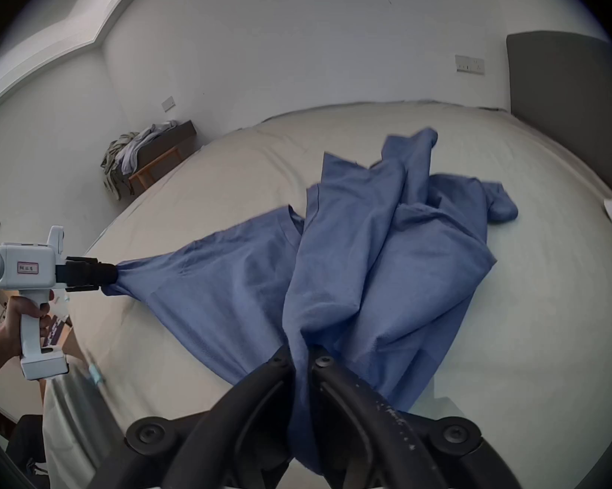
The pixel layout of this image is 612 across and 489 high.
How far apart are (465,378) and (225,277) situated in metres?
0.244

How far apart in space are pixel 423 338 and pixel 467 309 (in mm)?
69

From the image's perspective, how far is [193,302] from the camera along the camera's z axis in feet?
0.634

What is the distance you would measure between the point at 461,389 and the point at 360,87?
1349 millimetres

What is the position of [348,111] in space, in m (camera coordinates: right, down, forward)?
(0.207, -0.657, 0.894)

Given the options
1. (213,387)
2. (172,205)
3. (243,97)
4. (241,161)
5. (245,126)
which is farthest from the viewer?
(245,126)

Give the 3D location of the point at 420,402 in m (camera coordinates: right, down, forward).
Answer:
(0.084, 0.114, 0.110)

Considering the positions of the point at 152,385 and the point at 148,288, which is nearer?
the point at 152,385

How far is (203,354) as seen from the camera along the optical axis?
0.152m

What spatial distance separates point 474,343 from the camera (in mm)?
126

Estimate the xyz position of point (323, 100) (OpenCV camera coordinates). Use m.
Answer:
(0.107, -0.881, 1.104)

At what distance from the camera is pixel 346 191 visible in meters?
0.238

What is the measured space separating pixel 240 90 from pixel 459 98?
4.508 feet

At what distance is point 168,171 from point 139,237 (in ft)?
3.998

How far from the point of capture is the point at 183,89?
1.210 metres

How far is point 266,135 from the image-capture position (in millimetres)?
853

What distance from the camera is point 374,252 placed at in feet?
0.539

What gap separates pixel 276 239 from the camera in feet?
0.813

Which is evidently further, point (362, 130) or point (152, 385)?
point (362, 130)

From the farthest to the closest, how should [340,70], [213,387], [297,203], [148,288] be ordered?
1. [340,70]
2. [297,203]
3. [148,288]
4. [213,387]

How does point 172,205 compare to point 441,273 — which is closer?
point 441,273

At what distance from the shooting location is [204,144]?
62.07 inches

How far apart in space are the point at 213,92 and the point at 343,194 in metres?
1.619
